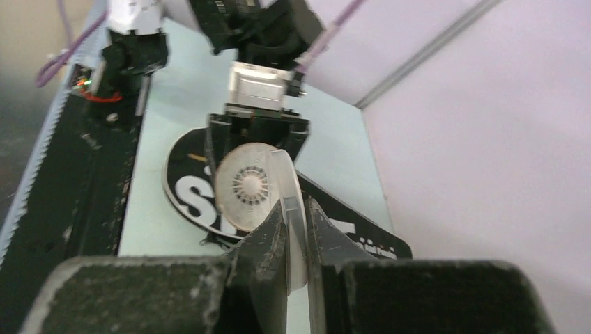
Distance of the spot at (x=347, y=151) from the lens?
Roughly 92.2 cm.
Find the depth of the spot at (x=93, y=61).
Roughly 56.1 cm.
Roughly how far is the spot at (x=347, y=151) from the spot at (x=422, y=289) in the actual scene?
Roughly 90.4 cm.
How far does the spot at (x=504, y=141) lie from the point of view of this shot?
Roughly 73.0 cm.
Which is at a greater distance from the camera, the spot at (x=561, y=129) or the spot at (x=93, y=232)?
The spot at (x=561, y=129).
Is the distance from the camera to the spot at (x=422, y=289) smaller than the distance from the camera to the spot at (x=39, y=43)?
Yep.
